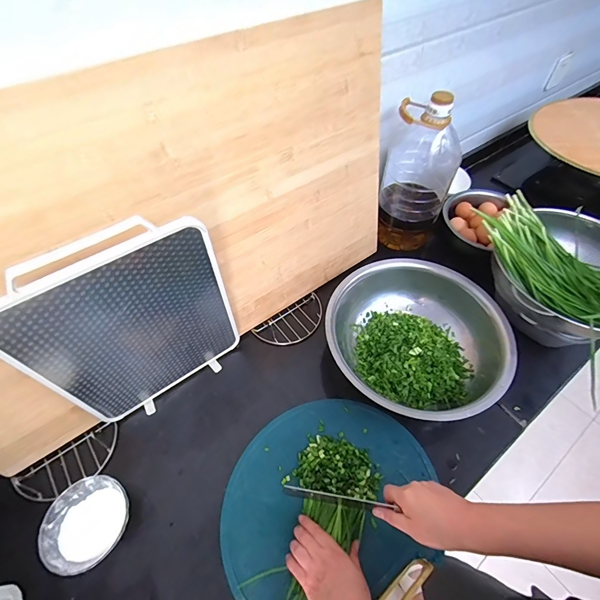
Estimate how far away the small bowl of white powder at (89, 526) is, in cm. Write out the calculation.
Edge pixels: (83, 478), (83, 572)
Physical span ≈ 14.9 cm
Span in pixels = 572 - 478 = 94 px
Focal length ≈ 330 px
Depth = focal length · physical span / span in pixels = 330 · 14.9 / 94 = 52.3 cm
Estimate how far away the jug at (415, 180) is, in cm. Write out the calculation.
Edge pixels: (441, 90), (401, 250)
Physical span ≈ 39.2 cm
Span in pixels = √((441 - 401)² + (250 - 90)²) = 165 px
Depth = focal length · physical span / span in pixels = 330 · 39.2 / 165 = 78.4 cm
